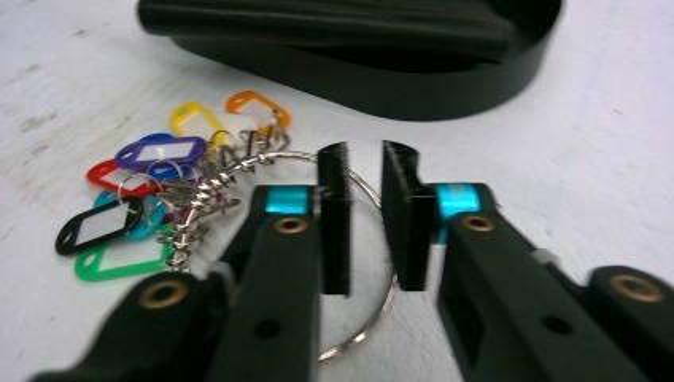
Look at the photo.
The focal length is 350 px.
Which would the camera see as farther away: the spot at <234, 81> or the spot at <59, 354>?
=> It's the spot at <234, 81>.
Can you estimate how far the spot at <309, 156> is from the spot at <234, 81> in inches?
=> Close to 3.6 in.
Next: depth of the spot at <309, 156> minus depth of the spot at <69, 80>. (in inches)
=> Close to -3.0 in.
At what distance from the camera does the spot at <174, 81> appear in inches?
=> Its depth is about 9.0 in.
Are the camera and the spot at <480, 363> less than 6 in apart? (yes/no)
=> Yes
